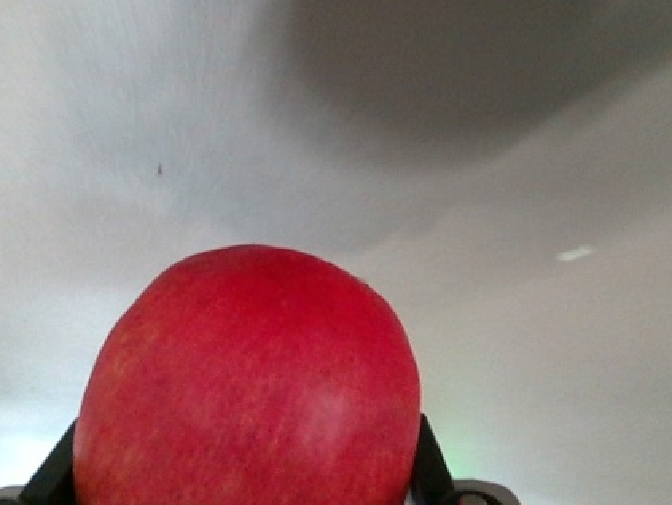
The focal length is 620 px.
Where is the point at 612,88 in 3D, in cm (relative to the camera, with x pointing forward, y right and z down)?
(14.6, 6.4, -3.9)

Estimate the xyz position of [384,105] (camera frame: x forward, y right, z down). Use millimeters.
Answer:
(158, 12, -38)

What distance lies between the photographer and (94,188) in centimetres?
20.4

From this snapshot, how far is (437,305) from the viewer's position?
256mm

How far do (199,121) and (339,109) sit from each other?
0.132 ft

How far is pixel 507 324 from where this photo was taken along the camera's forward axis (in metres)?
0.266

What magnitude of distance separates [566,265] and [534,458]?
11.06 inches

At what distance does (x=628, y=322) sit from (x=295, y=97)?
171mm

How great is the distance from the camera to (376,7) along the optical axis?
0.131 metres

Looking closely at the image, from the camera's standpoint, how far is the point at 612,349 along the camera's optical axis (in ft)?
0.910

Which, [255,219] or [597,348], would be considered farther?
[597,348]

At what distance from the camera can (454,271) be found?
0.231 m

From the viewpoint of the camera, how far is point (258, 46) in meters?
0.144

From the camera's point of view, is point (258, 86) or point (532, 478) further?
point (532, 478)

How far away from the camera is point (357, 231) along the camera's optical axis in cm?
21.2

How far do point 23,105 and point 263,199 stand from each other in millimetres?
78

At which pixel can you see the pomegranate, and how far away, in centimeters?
[249,424], 10.5 centimeters

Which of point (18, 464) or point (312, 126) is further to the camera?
point (18, 464)
